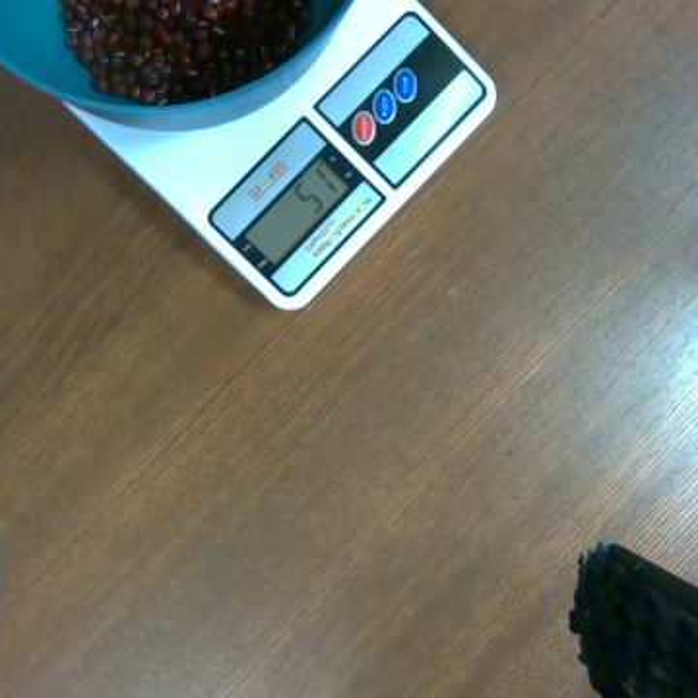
(1) Quick one: lateral offset from the jaws to the scale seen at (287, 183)?
Solution: 4mm to the left.
(2) Vertical misalignment, gripper frame, to the teal bowl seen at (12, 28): how much and which way?
Solution: 78mm up.
(3) To aim straight at the scale, how far up or down in the end effector's frame should the gripper travel?
Solution: 12mm up.
